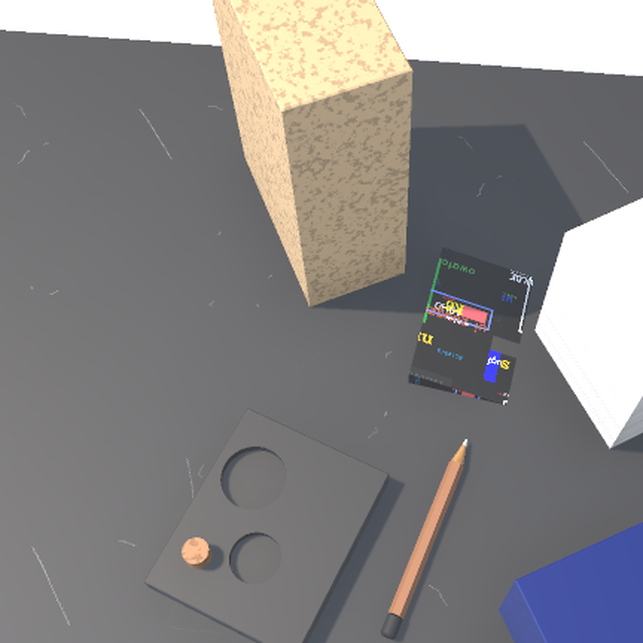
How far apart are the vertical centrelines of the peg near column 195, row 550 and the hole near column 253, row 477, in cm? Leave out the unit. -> 4.8
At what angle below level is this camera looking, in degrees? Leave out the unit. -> 62
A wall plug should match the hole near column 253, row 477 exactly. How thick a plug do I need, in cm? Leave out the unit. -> 3.4
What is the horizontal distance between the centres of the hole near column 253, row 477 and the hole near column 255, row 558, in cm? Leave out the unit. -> 4.2
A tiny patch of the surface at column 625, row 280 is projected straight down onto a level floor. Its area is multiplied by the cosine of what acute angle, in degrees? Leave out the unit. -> 0
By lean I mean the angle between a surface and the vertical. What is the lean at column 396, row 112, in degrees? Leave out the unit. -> 0
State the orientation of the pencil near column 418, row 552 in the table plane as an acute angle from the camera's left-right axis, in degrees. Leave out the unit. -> 66
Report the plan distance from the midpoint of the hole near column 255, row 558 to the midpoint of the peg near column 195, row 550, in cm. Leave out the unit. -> 2.8
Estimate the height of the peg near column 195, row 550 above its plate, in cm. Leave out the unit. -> 1.0
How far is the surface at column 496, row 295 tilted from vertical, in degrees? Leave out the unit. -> 78
